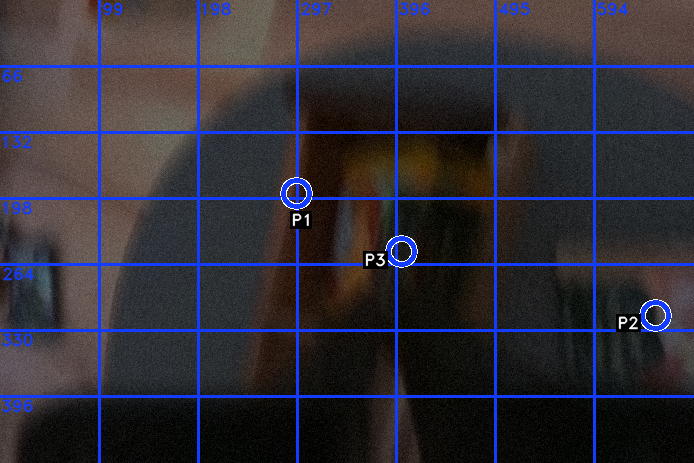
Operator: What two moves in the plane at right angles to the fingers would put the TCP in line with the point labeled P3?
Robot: 4 millimeters right, 9 millimeters up
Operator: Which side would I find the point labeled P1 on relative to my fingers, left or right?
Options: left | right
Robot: left
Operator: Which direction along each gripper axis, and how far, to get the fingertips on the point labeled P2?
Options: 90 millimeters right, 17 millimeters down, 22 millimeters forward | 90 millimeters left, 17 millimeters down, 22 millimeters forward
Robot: 90 millimeters right, 17 millimeters down, 22 millimeters forward
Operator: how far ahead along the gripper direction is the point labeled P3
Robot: 15 millimeters
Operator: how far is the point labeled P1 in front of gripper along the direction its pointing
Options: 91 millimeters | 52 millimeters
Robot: 52 millimeters
